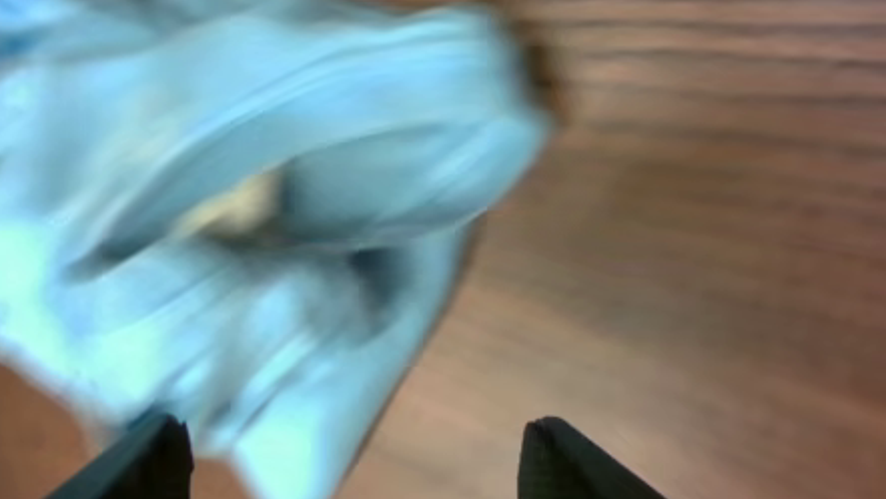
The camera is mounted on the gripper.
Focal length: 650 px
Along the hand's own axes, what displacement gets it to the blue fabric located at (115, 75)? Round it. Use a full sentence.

Your fingertips get to the blue fabric if you move the hand 7 cm left, 3 cm up and 11 cm forward.

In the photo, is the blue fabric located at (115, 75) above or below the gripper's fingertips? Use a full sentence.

The blue fabric located at (115, 75) appears above the gripper's fingertips in the photo.

